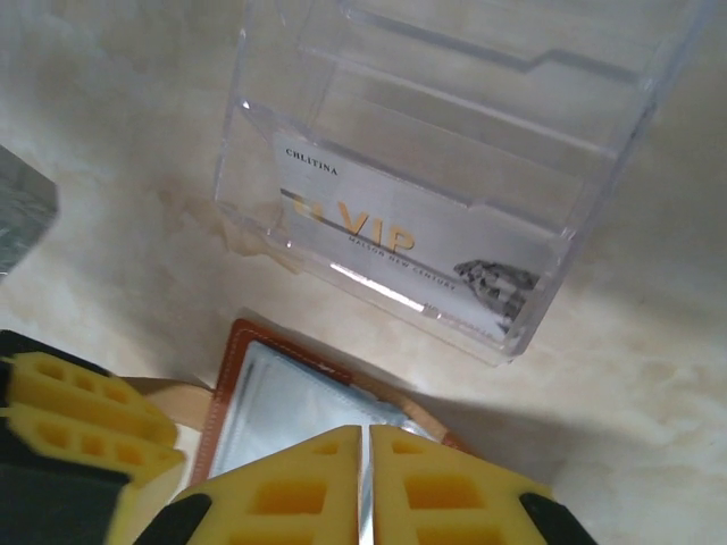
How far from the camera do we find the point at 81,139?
218 mm

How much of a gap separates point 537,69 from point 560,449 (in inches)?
5.07

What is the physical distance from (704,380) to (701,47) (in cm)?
10.0

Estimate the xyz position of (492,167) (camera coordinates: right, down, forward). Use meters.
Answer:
(0.044, -0.038, 0.153)

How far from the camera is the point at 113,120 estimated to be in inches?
8.26

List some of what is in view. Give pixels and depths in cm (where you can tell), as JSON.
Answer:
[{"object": "clear tray", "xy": [454, 114]}, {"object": "holder", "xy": [227, 352], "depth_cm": 19.5}]

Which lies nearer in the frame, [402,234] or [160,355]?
[402,234]

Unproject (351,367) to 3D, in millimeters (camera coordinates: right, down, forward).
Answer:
(-5, 36, 180)

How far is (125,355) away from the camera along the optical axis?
0.222 m

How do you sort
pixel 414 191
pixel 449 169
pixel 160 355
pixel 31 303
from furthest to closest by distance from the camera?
pixel 31 303
pixel 160 355
pixel 449 169
pixel 414 191

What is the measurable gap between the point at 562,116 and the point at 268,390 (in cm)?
14.6

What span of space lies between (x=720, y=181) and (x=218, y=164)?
0.180 meters

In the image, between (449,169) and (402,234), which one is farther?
(449,169)

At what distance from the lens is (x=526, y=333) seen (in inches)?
6.05

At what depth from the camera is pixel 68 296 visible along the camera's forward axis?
0.232m

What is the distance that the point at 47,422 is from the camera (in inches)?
4.83

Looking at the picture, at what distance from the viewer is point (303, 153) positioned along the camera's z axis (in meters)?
0.130

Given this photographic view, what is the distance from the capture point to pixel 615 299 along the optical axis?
0.473 ft
